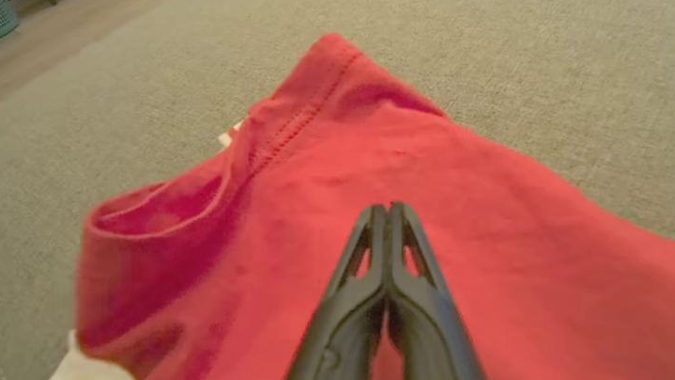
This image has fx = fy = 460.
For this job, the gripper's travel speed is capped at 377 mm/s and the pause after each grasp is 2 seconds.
How far is point (672, 227) from me, looking through this camera?
0.140m
Does the garment @ (550, 245) sit beyond the 0.15m mark from the camera?
no
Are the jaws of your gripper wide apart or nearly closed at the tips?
Nearly closed
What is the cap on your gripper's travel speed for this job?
377 mm/s
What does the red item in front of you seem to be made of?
Soft fabric
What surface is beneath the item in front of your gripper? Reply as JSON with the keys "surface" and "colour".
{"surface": "carpet", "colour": "greyish beige"}
